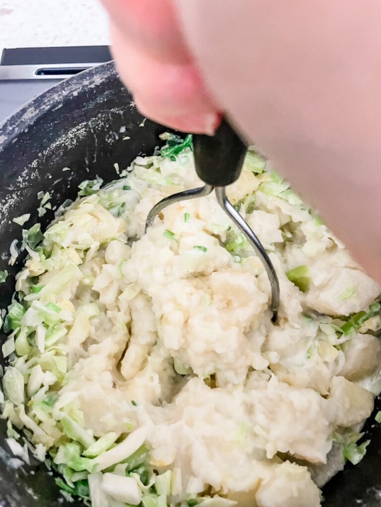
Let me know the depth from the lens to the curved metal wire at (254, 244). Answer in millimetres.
around 406 mm

